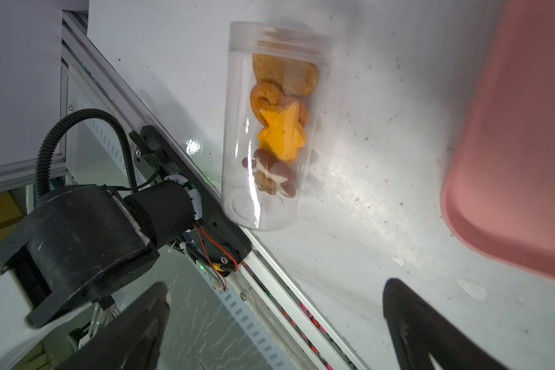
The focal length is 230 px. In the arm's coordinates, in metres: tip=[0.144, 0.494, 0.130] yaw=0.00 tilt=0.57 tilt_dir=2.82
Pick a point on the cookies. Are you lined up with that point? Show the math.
Cookies: pixel (282, 135)
Spot straight below the gripper: (344, 196)
Error right in the image ≈ -0.041 m
Error up in the image ≈ 0.047 m
Image right, in the arm's axes = (cos(yaw), sin(yaw)) = (cos(0.00), sin(0.00)) = (1.000, 0.000)
Image up, in the arm's axes = (-sin(yaw), cos(yaw)) = (0.000, 1.000)
Move = error right × image right + error up × image up = -0.041 × (1.000, 0.000) + 0.047 × (0.000, 1.000) = (-0.041, 0.047) m
Target = tip + move = (0.144, 0.494) + (-0.041, 0.047) = (0.103, 0.541) m
Length of the move = √((-0.041)² + 0.047²) = 0.062 m
Lined up (within 0.02 m)? 0.062 ≥ 0.02, so no
